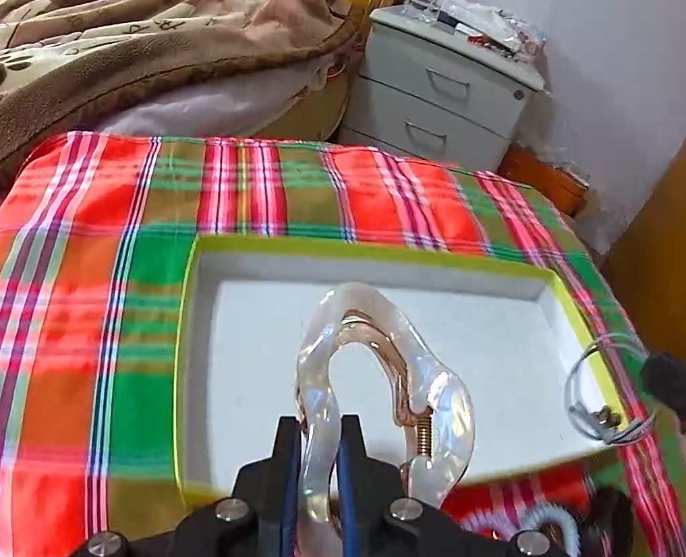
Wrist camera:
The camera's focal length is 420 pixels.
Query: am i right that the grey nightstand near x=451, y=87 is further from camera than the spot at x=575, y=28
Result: no
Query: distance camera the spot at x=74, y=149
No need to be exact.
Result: 301 millimetres
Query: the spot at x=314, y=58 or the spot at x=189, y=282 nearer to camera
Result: the spot at x=189, y=282
